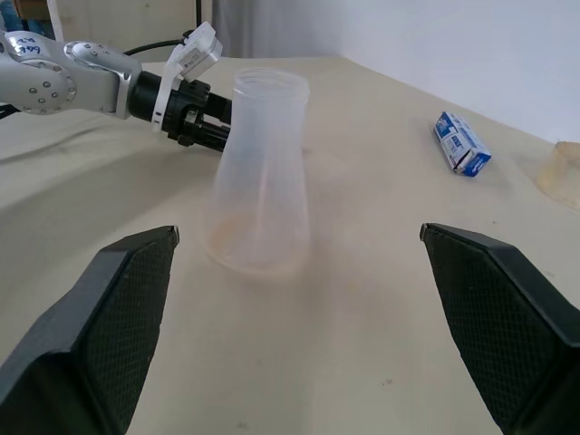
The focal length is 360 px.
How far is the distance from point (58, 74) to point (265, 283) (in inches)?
9.83

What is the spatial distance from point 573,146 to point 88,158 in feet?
1.875

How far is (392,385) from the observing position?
0.199m

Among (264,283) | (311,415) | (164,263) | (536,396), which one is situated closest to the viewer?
(536,396)

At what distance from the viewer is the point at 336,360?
0.211 metres

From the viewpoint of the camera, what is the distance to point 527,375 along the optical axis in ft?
0.203

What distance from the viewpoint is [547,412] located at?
59 millimetres

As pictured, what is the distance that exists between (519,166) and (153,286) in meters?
0.536

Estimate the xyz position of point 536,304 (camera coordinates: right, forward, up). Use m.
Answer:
(0.044, 0.061, -0.015)

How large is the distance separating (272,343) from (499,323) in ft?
0.542

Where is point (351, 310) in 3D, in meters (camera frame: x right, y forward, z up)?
(0.045, 0.243, -0.064)

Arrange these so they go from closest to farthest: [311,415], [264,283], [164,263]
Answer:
[164,263]
[311,415]
[264,283]

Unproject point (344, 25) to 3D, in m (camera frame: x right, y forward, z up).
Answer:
(0.145, 0.856, 0.461)

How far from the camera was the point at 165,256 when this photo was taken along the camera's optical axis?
0.300 ft

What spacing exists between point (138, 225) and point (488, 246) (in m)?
0.276

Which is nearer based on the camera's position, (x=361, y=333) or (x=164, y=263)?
(x=164, y=263)

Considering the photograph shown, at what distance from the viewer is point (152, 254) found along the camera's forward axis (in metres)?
0.082

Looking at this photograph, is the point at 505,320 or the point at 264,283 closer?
the point at 505,320

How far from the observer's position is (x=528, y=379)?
6.2cm

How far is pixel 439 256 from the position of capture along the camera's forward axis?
9.4cm

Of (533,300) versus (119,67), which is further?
(119,67)

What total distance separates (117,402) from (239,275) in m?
0.196

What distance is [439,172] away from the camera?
17.33 inches
